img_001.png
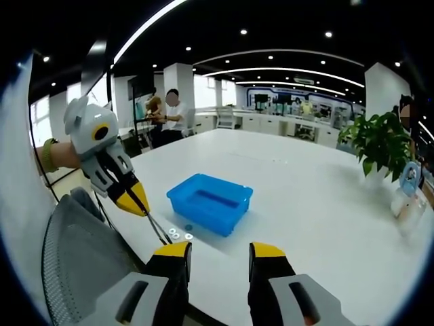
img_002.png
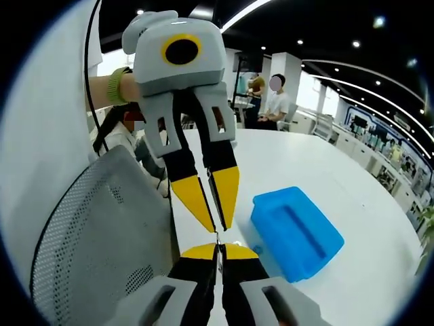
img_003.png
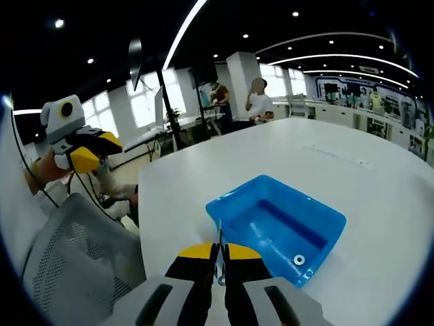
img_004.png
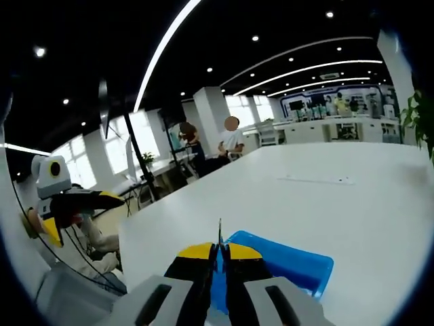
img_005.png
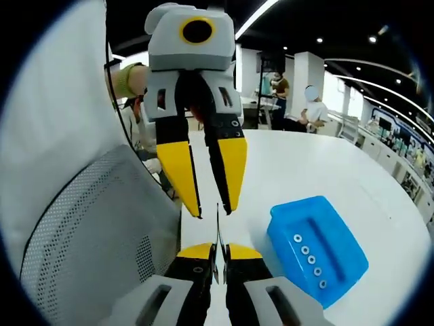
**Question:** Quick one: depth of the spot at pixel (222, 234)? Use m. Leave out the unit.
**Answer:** 0.22

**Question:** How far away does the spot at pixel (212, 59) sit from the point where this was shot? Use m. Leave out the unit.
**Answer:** 0.10

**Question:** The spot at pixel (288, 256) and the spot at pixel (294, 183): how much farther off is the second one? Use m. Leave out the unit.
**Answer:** 0.18

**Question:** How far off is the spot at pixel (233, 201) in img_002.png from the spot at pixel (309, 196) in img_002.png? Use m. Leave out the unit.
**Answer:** 0.34

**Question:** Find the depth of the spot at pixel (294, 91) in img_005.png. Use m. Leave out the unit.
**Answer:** 3.30

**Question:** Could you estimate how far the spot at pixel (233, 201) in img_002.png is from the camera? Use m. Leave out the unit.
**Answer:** 0.10

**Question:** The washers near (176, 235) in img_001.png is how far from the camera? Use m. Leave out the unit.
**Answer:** 0.27

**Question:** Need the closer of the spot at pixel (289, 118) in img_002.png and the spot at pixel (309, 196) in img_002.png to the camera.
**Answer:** spot at pixel (309, 196) in img_002.png

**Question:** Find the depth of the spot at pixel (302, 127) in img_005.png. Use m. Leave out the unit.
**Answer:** 1.79

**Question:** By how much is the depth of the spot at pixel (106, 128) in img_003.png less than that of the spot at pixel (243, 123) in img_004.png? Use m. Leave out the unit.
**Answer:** 2.25

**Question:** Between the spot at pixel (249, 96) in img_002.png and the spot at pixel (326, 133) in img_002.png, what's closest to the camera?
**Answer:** spot at pixel (249, 96) in img_002.png

